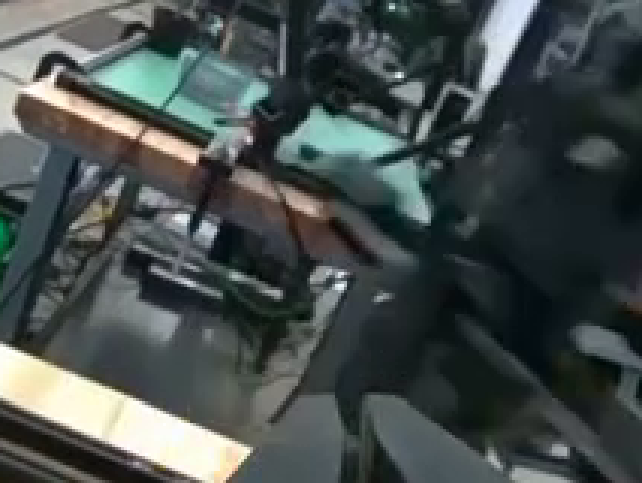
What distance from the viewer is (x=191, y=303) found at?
9.671 feet

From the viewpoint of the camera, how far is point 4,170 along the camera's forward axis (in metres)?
2.23

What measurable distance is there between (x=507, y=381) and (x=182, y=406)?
2.31m

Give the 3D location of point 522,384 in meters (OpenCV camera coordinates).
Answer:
(0.075, 0.054, 0.367)

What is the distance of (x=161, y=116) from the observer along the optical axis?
1783 millimetres

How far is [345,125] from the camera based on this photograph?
2192mm

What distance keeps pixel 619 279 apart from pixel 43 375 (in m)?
0.56

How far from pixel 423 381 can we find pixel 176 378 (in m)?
2.41

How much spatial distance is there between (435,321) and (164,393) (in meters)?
2.31

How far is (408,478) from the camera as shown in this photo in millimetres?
83

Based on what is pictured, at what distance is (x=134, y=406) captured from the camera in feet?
2.70

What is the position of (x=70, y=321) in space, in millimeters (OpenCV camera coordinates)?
(-717, 229, 2753)

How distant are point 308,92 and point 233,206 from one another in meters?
0.28

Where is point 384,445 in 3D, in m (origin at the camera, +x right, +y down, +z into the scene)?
(0.006, 0.019, 0.092)

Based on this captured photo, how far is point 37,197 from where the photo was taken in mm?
1758

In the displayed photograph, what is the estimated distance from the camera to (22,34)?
557.1 centimetres

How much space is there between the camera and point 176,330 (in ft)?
9.79
